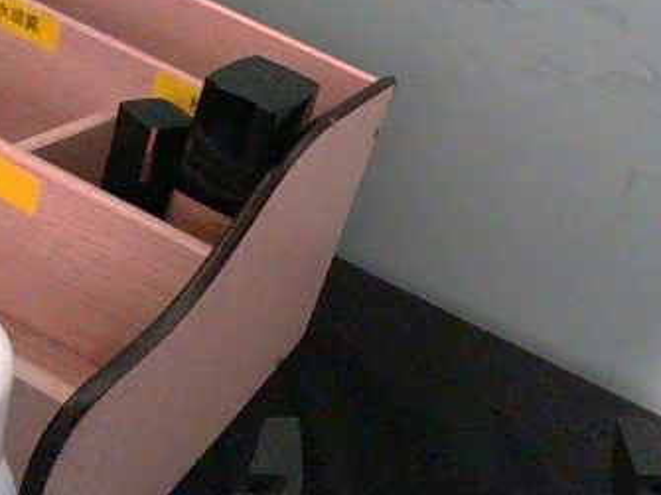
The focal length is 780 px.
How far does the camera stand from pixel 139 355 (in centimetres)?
20.2

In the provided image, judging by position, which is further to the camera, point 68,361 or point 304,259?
point 304,259

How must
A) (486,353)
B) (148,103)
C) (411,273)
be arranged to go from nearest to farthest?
(148,103) < (486,353) < (411,273)

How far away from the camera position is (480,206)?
421 mm

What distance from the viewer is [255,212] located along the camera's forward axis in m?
0.23

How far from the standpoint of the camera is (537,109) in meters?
0.39

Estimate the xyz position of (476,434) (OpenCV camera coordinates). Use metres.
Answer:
(0.068, 0.086, 0.360)

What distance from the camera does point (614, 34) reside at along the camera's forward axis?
359 millimetres

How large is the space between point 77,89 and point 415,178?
19.1cm

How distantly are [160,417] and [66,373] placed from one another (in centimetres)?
4.6

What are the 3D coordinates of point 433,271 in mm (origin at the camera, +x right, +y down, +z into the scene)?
(60, 13, 449)

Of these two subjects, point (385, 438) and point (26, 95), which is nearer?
point (26, 95)

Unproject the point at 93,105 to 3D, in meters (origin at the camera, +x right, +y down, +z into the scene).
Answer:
(-0.089, -0.054, 0.303)

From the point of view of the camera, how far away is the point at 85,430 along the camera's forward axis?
191mm

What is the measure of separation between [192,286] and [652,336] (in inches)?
11.46

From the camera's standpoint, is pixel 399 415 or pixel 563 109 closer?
pixel 399 415

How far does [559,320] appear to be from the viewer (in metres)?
0.43

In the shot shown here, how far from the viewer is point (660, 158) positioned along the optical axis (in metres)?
0.37

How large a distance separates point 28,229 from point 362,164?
5.16 inches

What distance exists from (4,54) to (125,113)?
0.09 m

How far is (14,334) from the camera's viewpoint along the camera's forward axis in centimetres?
27.2

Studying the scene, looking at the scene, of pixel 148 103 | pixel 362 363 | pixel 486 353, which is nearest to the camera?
pixel 148 103

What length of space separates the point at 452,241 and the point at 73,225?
239 millimetres
